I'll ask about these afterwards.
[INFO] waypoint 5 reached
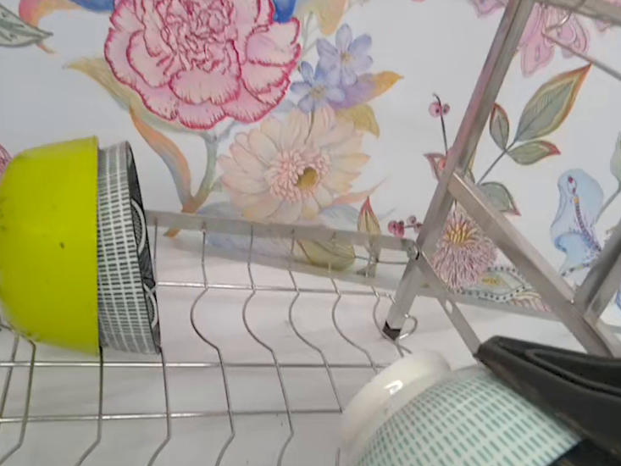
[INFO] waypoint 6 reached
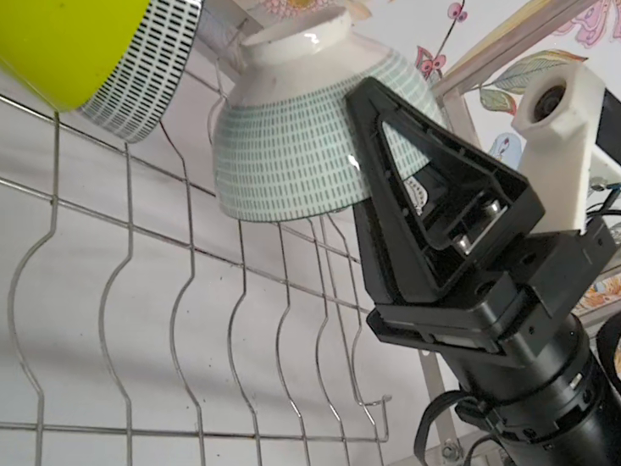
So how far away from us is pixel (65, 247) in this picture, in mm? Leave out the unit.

288

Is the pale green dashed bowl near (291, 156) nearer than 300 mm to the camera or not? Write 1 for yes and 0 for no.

1

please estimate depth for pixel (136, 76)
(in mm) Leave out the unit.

215

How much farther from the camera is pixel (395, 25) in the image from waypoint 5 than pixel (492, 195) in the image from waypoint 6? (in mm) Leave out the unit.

278

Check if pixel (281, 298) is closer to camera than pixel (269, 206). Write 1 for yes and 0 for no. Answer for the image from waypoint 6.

0

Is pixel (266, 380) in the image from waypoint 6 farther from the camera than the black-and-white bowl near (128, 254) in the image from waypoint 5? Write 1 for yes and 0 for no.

1

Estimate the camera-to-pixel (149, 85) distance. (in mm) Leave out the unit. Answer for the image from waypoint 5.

517

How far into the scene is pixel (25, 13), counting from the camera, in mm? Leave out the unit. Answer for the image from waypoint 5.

489

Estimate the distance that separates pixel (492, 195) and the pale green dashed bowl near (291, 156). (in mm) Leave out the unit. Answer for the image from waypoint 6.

83

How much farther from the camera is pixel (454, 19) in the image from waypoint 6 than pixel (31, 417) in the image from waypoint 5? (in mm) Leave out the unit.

184

